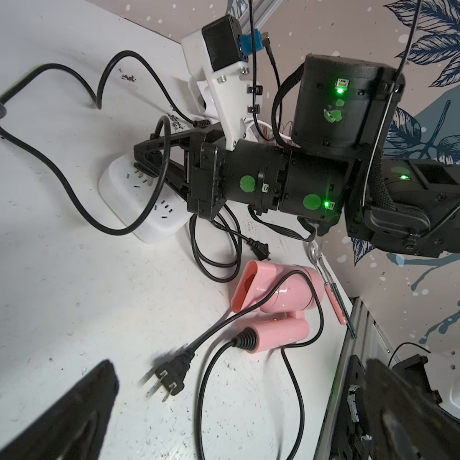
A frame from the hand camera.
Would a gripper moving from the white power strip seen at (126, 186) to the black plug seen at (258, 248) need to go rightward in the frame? yes
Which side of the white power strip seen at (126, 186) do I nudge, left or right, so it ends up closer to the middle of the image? left
